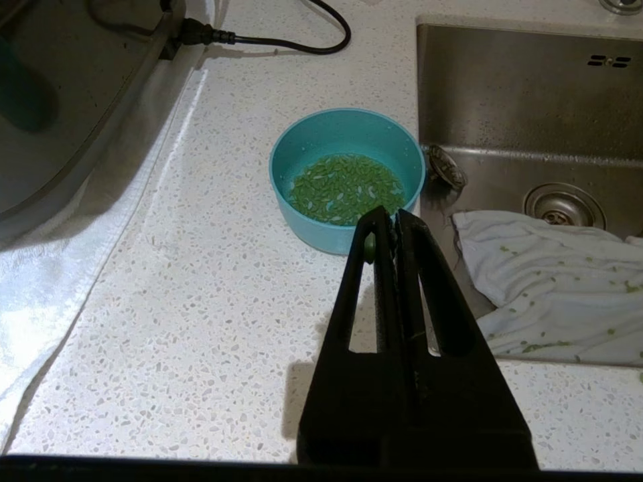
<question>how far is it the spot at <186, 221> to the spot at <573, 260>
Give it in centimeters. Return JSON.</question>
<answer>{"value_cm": 45.4}</answer>
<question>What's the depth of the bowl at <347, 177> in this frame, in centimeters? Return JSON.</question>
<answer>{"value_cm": 32.2}</answer>
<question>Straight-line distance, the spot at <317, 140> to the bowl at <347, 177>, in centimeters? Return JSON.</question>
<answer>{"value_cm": 3.5}</answer>
